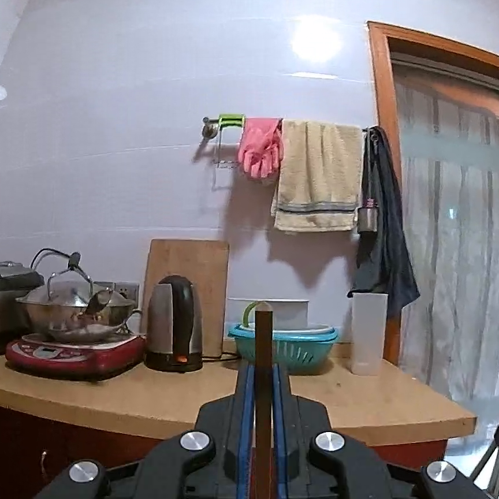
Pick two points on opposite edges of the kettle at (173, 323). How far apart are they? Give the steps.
True size ≈ 13.6 cm
Endpoints: (147, 323), (201, 323)
Size in the image = 201 − 147 = 54 px
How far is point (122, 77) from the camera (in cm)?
112.0
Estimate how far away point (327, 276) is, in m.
1.11
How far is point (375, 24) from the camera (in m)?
1.11
